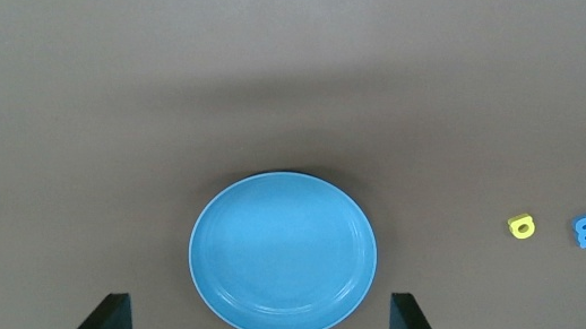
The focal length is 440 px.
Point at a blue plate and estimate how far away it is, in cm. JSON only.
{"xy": [282, 251], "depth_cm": 47.9}
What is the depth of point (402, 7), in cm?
42.0
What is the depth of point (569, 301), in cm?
50.4
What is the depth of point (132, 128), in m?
0.450
